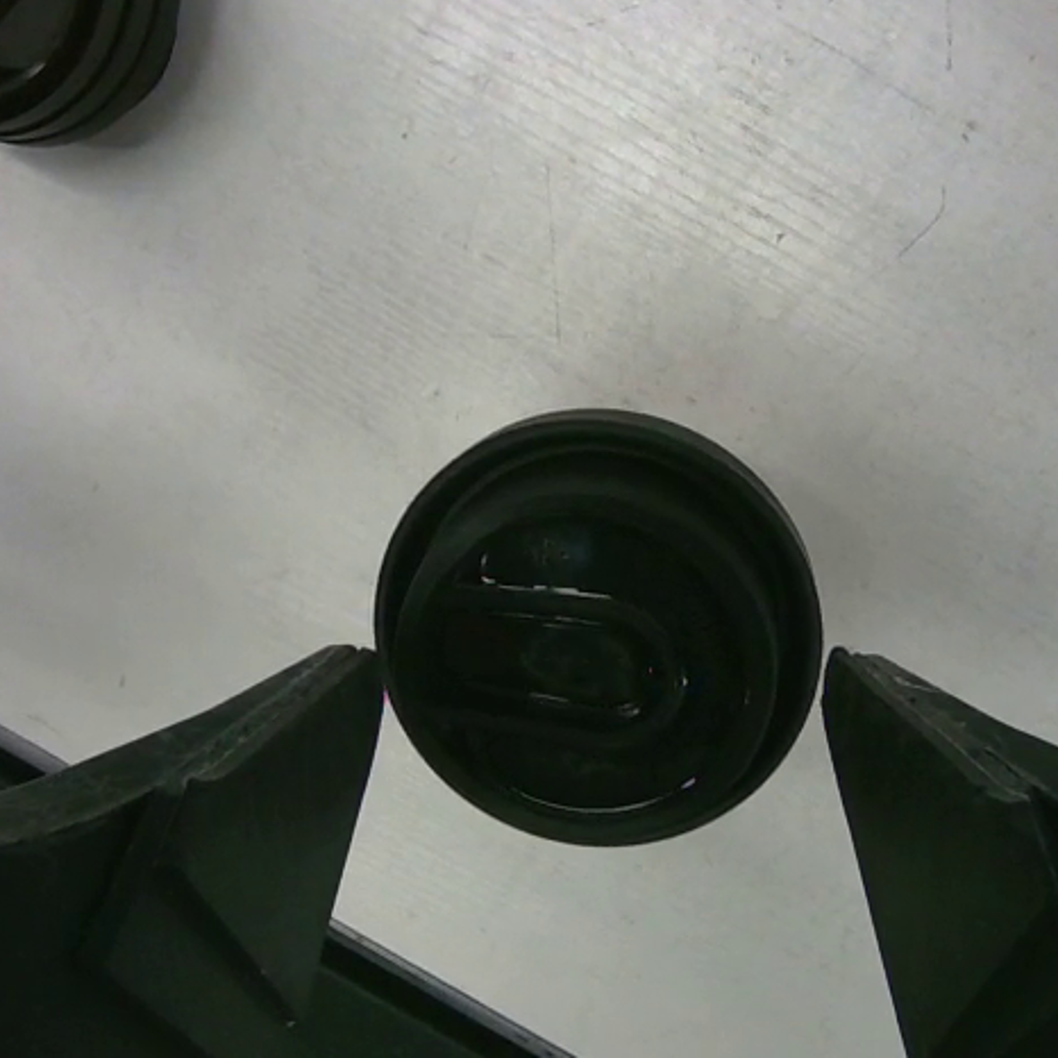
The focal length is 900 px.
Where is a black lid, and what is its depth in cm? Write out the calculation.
Position in the image: (598, 627)
Edges: (552, 417), (646, 840)
Size in the image = sqrt((646 - 552)^2 + (840 - 417)^2) = 433 px
Physical size: about 8.1 cm
Depth = focal length * physical size / size in the image = 900 * 8.1 / 433 = 16.8 cm
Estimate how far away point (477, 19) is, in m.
0.23
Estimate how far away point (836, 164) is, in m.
0.23
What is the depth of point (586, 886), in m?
0.29
